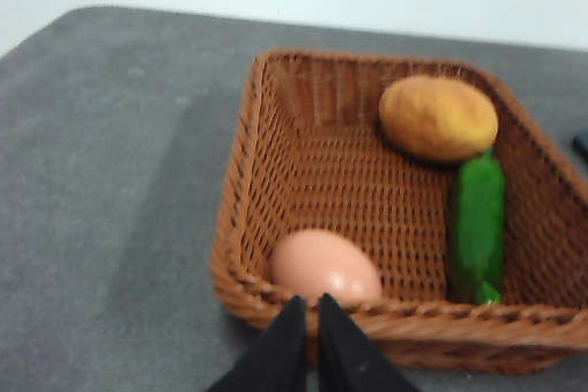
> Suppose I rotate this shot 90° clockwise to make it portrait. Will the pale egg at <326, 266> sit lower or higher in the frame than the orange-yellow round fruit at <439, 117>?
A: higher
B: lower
A
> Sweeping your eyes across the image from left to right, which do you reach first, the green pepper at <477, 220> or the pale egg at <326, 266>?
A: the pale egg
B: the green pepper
A
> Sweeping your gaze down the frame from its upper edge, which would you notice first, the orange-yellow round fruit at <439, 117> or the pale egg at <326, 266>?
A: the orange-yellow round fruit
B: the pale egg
A
